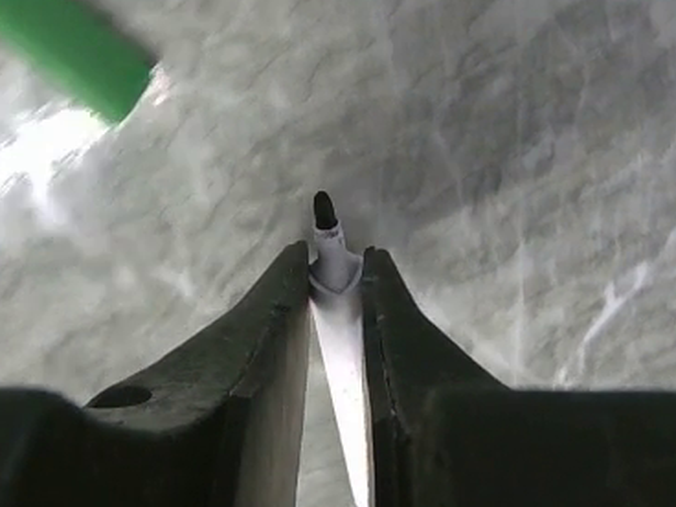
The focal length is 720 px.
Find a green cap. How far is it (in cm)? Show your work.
Position in the image: (56, 37)
Edges: (35, 65), (82, 6)
Size in pixels = √((82 - 35)² + (65 - 6)²) = 75 px
True size ≈ 1.2 cm
Depth = focal length × true size / size in pixels = 720 × 1.2 / 75 = 11.5 cm
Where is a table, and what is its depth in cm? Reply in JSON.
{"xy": [588, 15], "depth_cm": 13.2}
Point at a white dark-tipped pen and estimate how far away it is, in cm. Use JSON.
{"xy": [344, 379], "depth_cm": 16.3}
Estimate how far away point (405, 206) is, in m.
0.152
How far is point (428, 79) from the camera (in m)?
0.135
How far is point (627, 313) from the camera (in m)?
0.178
